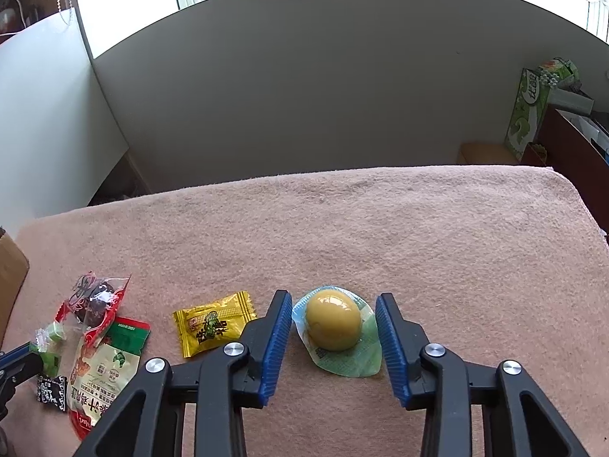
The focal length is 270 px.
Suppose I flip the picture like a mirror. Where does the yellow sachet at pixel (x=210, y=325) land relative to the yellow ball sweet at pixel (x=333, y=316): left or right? right
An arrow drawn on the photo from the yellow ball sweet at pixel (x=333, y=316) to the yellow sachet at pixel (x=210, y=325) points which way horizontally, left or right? left
